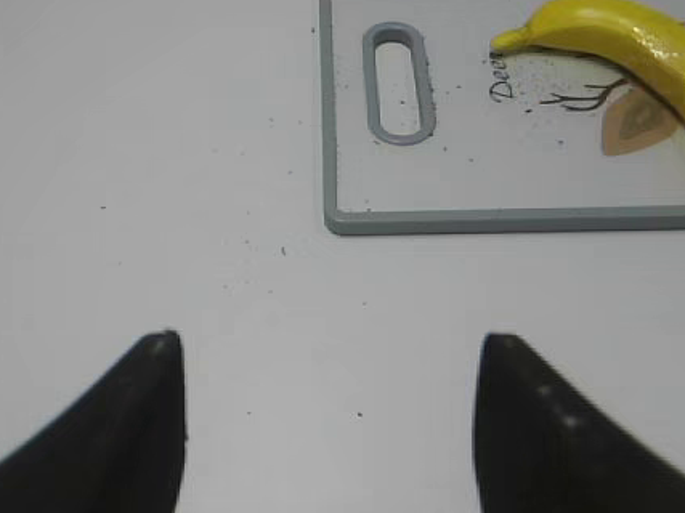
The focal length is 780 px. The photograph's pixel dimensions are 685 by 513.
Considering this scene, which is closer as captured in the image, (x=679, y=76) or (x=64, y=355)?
(x=64, y=355)

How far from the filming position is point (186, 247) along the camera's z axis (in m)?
0.42

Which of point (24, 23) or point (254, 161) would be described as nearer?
point (254, 161)

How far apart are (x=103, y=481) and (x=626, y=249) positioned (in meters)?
0.38

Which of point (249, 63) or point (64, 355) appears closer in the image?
point (64, 355)

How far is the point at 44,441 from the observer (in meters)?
0.09

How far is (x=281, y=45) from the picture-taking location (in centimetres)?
51.3

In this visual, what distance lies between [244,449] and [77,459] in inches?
11.01

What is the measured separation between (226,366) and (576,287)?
178 millimetres

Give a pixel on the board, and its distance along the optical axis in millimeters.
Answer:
(520, 215), 424 millimeters

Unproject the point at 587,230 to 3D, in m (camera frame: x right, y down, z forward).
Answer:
(0.130, -0.015, 0.425)

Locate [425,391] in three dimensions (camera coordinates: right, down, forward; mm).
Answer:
(38, 62, 370)

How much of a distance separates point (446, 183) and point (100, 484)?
0.37 metres

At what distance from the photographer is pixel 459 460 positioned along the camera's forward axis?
35.2 cm

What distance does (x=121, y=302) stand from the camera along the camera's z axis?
399 mm

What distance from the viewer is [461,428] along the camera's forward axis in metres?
0.36

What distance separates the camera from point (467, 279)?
406 millimetres

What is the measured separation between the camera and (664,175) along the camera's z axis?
0.44 m
